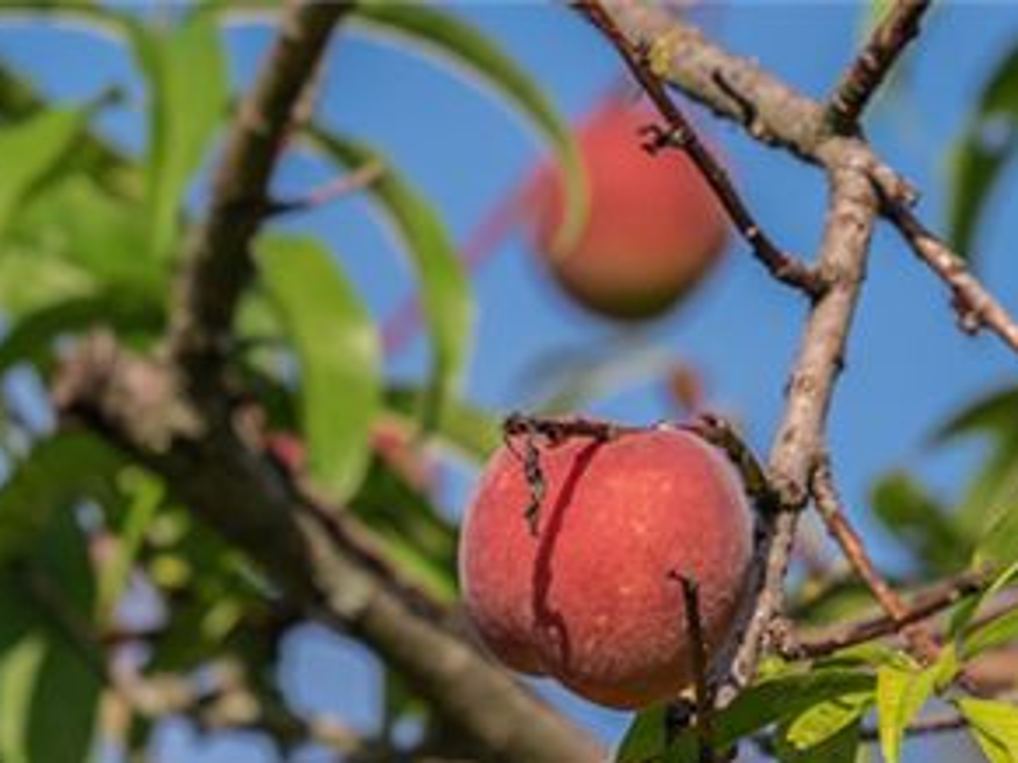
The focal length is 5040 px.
sensor-to-ripe peach near (606, 558) distance	1.198m
width of the ripe peach near (606, 558) in scene	0.065m
